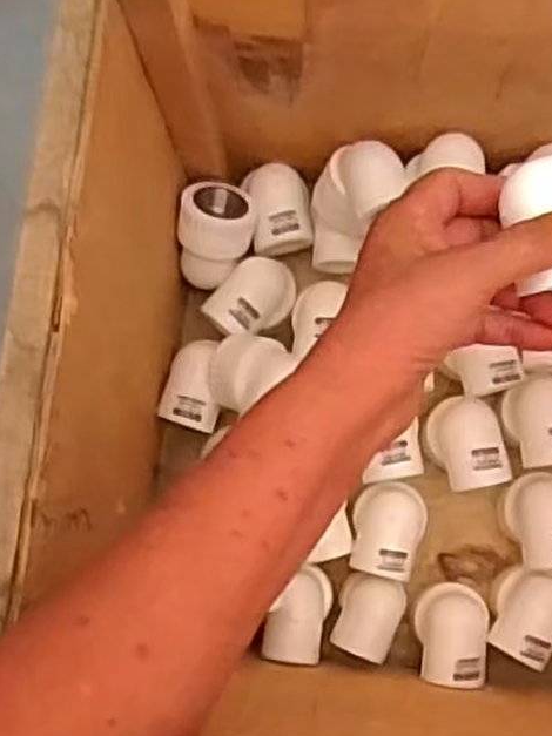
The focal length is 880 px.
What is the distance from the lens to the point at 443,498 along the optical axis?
548mm

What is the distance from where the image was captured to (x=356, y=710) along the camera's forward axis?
1.296 feet

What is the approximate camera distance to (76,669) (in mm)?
269

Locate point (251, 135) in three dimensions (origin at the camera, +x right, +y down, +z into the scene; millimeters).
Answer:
(-14, -129, 509)

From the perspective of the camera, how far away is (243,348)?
0.52m

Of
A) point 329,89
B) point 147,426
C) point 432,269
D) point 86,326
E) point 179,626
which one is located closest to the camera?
point 179,626

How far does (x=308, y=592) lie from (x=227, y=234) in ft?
0.71

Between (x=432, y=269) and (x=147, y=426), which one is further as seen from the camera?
(x=147, y=426)

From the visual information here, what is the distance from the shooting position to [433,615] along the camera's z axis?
503 mm

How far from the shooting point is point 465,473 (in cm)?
50.8

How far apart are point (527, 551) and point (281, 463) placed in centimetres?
26.3

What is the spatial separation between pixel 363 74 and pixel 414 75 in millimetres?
24

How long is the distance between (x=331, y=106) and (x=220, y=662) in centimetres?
30.3

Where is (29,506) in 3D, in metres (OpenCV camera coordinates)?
(-0.095, 0.053, 0.331)

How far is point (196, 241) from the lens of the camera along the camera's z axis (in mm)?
525

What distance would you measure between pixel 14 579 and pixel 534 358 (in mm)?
335

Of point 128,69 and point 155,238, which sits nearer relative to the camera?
point 128,69

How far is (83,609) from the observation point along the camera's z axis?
281 millimetres

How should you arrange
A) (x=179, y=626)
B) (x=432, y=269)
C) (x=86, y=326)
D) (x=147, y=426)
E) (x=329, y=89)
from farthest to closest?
(x=147, y=426) > (x=329, y=89) > (x=86, y=326) > (x=432, y=269) > (x=179, y=626)

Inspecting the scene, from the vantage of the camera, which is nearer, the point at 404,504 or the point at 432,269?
the point at 432,269

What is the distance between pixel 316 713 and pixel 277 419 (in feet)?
0.50

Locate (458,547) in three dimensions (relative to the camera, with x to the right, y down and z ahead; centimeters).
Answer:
(11.6, 11.4, 54.9)

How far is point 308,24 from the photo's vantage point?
0.41m
